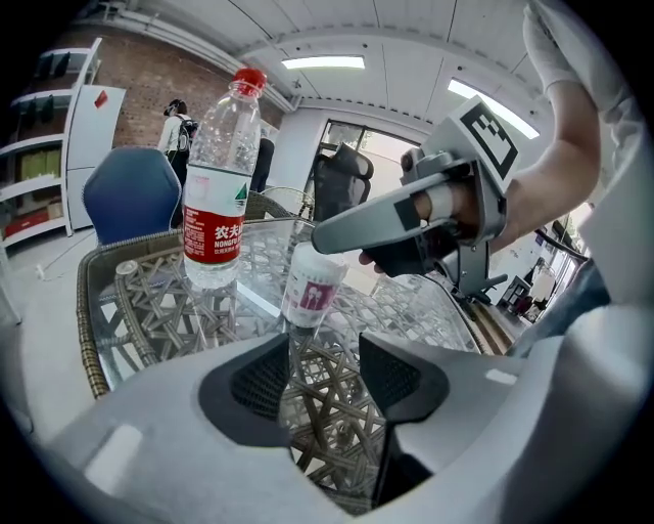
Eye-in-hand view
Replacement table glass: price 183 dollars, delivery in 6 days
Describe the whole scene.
A clear plastic bottle with a red cap and a small white container stand on a glass-topped woven table, with a gripper's open jaws in the foreground. On the right, a person's arm reaches in with a second gripper device that has a black-and-white marker on it. Behind the table are chairs, white shelves, a brick wall and a person with a backpack.

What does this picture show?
It shows a gripper's view of a bottle and a small white container on a glass-topped woven table, with a person's hand working another gripper device beside them.

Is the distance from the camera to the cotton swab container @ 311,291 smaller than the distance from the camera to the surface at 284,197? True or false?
true

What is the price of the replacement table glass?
The replacement table glass costs 183 dollars.

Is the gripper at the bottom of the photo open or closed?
The gripper is open, with a gap between its two jaws.

